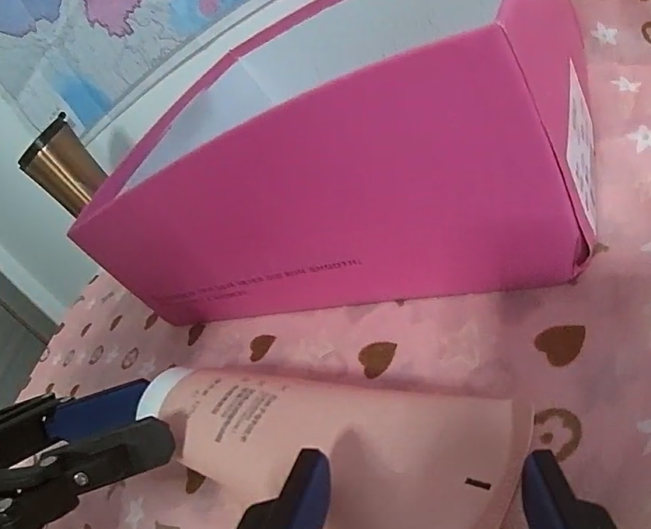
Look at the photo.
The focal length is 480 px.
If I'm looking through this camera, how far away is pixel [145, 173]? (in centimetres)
34.5cm.
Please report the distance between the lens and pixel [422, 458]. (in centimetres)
11.4cm.
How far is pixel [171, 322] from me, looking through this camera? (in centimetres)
33.7cm.
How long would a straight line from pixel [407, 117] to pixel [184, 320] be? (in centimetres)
23.7cm.
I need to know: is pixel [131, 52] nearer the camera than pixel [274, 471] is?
No.
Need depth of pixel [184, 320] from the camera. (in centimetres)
32.5cm.
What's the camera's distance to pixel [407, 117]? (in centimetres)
14.0cm.
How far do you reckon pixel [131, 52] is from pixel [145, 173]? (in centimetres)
28.6cm.
